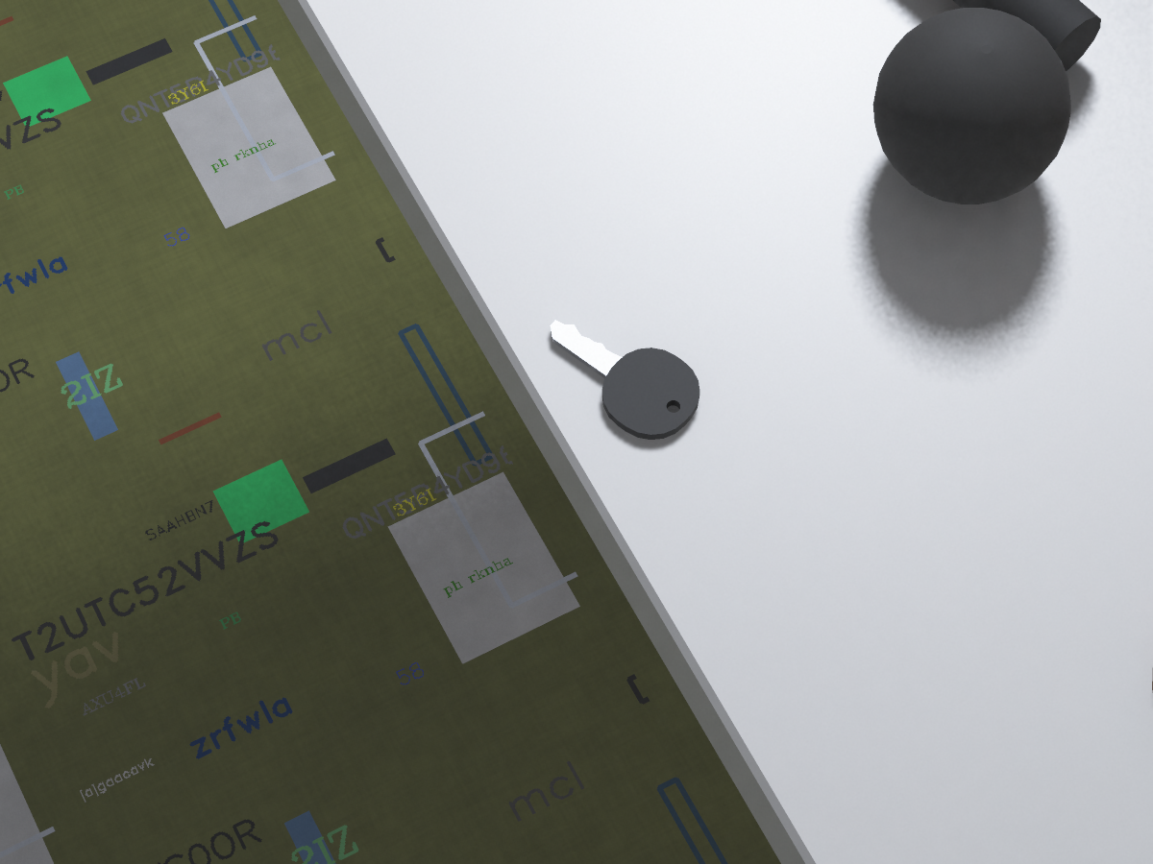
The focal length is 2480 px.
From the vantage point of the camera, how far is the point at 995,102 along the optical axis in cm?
69.2

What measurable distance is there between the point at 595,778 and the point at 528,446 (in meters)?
0.236

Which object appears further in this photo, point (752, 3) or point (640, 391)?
point (752, 3)

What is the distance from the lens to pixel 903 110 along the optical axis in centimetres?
70.3

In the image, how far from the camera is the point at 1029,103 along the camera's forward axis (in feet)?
2.280

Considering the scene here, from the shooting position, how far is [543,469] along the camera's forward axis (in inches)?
64.98

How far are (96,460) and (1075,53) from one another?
40.35 inches

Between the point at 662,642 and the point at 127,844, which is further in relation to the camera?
the point at 127,844

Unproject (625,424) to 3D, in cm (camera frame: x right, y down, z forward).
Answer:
(1.4, -0.2, 70.2)

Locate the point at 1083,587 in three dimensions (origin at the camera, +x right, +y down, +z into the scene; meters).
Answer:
(0.140, 0.043, 0.684)

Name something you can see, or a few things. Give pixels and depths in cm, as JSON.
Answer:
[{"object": "key", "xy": [637, 384], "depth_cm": 70.8}]

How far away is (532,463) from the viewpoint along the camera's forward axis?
5.422 ft

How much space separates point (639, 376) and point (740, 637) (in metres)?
0.083

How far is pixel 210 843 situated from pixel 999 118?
97.3 centimetres

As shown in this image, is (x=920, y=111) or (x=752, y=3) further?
(x=752, y=3)

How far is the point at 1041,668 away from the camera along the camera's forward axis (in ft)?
2.209

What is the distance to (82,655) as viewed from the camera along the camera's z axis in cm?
159.1

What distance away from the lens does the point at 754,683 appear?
0.671 meters
